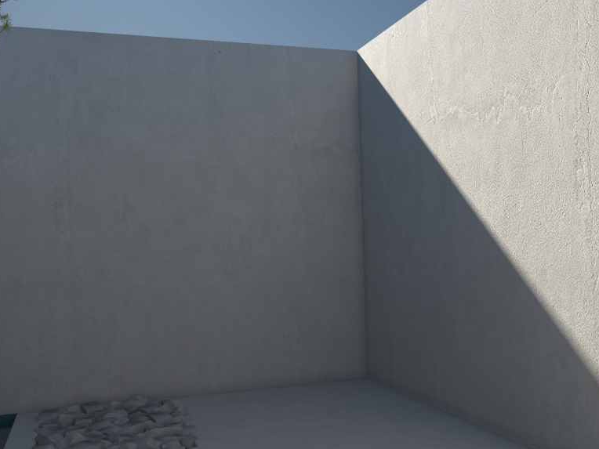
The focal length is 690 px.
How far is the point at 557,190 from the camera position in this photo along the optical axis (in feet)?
11.2

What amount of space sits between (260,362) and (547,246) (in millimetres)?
2763

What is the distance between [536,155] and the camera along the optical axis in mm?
3578

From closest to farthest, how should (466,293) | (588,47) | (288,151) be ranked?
1. (588,47)
2. (466,293)
3. (288,151)

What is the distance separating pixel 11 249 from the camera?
503cm

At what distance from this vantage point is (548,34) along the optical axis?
11.4 feet

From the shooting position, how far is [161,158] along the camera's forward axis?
5.37m

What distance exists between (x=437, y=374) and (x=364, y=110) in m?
2.29

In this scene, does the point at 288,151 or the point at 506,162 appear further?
the point at 288,151

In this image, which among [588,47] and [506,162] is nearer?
[588,47]

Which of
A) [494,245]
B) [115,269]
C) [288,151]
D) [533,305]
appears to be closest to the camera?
[533,305]

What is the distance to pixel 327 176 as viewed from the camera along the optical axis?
5763 mm

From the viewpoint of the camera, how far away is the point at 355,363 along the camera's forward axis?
5.77 metres

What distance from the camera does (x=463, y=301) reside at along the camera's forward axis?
429 centimetres

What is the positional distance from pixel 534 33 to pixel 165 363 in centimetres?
350

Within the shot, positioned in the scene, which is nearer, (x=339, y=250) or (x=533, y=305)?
(x=533, y=305)

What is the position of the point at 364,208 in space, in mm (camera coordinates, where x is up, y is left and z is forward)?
(137, -543, 5793)

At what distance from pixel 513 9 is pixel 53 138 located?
10.8 feet

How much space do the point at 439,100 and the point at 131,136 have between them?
7.59ft

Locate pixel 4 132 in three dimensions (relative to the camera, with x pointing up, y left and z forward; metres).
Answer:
(0.65, 2.09, 5.05)

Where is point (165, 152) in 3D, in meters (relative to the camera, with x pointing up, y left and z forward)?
(0.55, 1.02, 5.38)

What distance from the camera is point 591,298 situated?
126 inches

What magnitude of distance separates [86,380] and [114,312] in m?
0.53
